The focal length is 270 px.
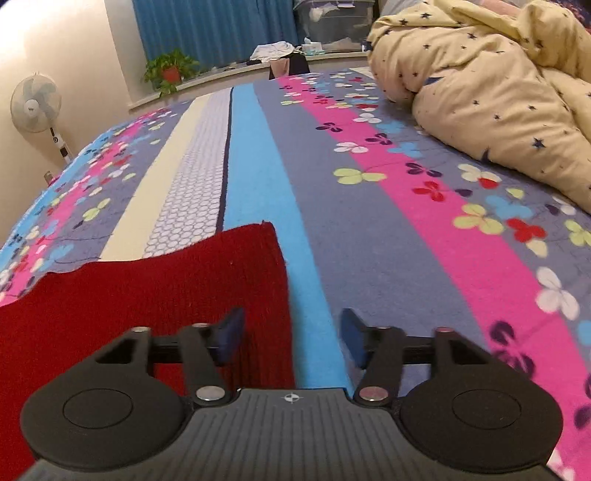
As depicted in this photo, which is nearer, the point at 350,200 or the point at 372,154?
the point at 350,200

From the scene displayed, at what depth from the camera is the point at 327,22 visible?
1.43 m

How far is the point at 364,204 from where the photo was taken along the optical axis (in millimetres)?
349

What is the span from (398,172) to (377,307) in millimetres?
263

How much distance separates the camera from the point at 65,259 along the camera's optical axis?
0.36 meters

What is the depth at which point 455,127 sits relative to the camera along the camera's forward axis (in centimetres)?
41.3

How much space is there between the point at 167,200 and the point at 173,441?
1.483ft

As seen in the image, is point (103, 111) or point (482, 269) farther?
point (103, 111)

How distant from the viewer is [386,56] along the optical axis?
47.5 cm

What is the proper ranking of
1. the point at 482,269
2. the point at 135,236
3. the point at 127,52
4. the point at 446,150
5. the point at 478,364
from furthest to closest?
the point at 127,52
the point at 446,150
the point at 135,236
the point at 482,269
the point at 478,364

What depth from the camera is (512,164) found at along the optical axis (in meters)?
0.35

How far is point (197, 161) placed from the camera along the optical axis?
0.54 meters

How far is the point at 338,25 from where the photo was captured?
1453mm

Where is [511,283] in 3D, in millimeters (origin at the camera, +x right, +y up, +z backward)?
(228, -36, -219)

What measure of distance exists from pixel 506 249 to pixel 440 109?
12.36 inches

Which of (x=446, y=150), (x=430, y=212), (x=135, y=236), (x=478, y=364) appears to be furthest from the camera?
(x=446, y=150)

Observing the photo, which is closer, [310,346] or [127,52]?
[310,346]

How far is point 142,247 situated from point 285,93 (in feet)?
2.82

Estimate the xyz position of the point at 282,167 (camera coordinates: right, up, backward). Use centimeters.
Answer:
(-1.6, 13.6, -45.7)

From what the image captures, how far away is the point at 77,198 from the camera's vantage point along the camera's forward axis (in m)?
0.56

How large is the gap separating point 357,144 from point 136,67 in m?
2.09

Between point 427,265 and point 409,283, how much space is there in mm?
33

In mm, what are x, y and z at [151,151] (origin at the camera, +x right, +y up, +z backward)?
(-393, 272, -674)
